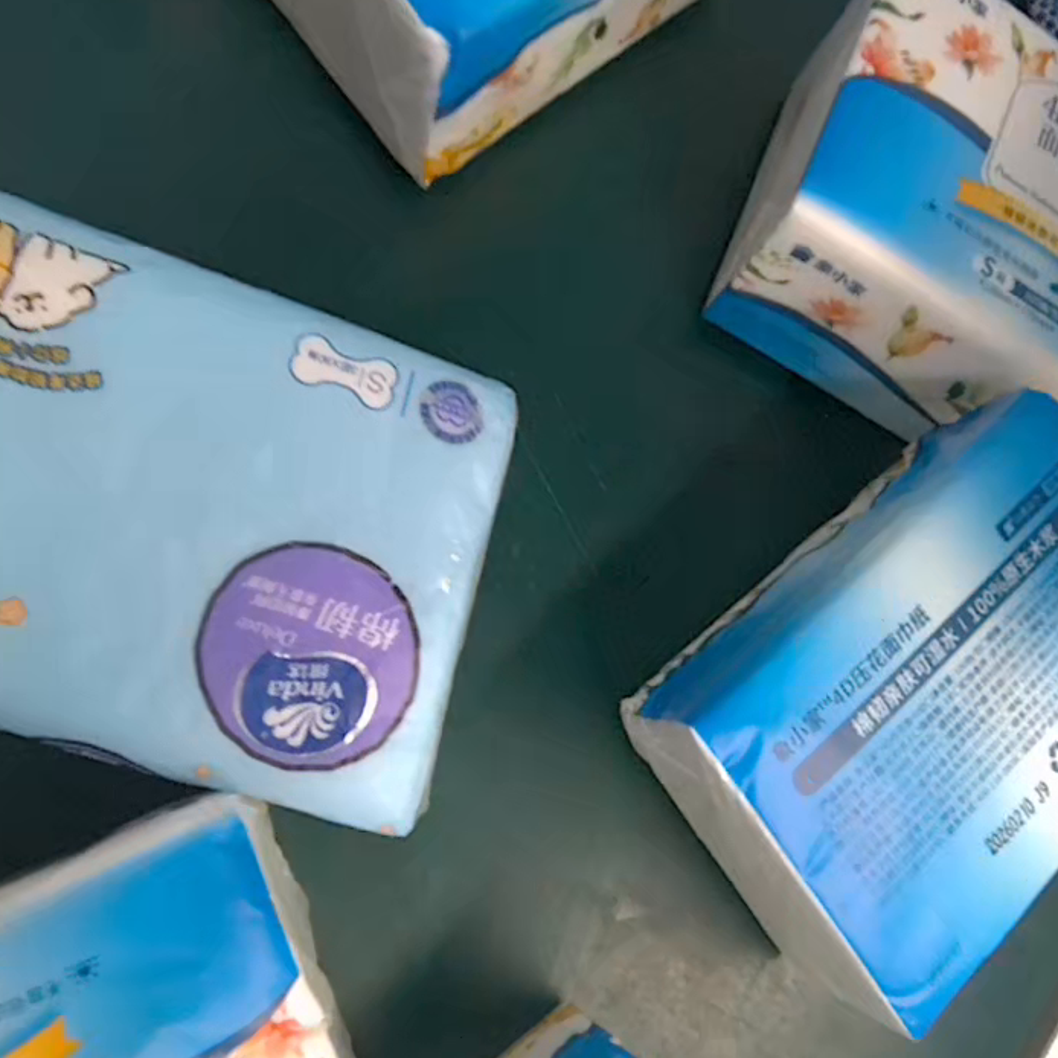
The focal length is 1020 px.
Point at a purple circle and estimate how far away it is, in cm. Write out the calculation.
Position in the image: (307, 657)
Endpoints: (195, 656), (418, 656)
Span in pixels = 418 − 195 = 223 px
Physical span ≈ 4.4 cm
Distance = focal length × physical span ÷ span in pixels = 1020 × 4.4 ÷ 223 = 20.1 cm
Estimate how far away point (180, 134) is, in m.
0.274
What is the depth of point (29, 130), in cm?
26.2
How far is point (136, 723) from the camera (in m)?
0.203
